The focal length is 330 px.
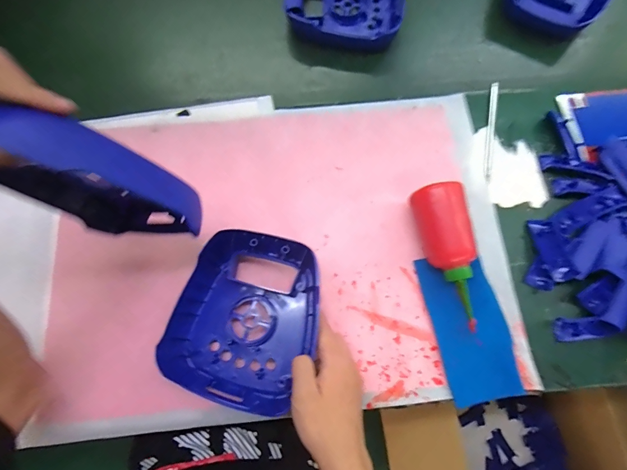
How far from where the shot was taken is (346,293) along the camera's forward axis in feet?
1.337

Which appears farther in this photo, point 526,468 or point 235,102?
point 526,468

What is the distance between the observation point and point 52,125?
0.679 feet

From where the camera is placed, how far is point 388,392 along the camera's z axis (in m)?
0.377

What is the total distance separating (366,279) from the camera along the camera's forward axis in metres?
0.412

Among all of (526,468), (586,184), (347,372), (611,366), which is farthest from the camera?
(526,468)

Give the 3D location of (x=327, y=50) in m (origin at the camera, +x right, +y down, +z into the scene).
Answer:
(0.022, -0.278, 0.496)

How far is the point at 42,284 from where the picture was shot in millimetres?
388

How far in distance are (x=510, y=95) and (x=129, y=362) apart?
0.639 m

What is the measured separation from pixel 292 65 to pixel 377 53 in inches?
5.20

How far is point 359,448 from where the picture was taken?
288 mm

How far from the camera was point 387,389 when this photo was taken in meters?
0.378

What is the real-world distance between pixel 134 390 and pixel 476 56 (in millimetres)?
676

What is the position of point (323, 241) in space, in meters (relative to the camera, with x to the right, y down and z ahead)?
(0.013, 0.008, 0.425)

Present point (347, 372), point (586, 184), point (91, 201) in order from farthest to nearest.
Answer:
point (586, 184) > point (91, 201) > point (347, 372)

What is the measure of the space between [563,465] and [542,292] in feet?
2.887

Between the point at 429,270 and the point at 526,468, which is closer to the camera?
the point at 429,270

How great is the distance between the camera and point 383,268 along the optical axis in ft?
1.373

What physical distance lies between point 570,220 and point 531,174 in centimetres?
7.7

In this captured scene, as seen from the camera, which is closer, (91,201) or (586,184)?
(91,201)

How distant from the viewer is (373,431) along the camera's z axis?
850 mm

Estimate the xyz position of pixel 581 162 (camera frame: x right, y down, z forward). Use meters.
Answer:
(0.363, -0.098, 0.447)

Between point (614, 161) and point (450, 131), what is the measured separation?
219mm
